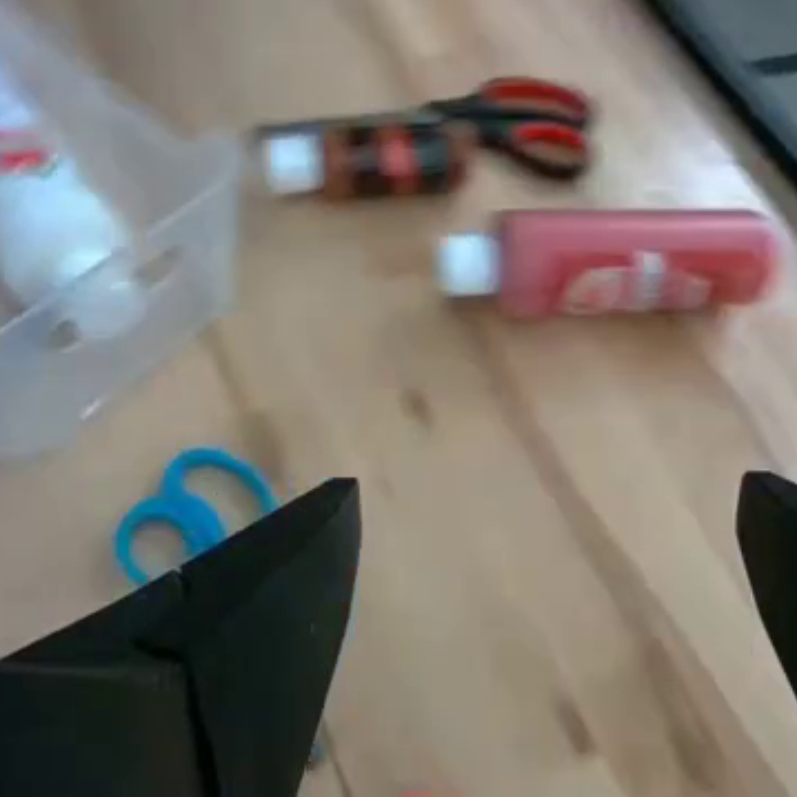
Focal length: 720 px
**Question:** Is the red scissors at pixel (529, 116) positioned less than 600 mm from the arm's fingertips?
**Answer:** yes

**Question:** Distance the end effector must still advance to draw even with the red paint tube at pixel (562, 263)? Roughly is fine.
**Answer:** about 23 cm

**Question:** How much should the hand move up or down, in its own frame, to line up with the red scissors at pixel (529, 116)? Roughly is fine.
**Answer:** 6 cm up

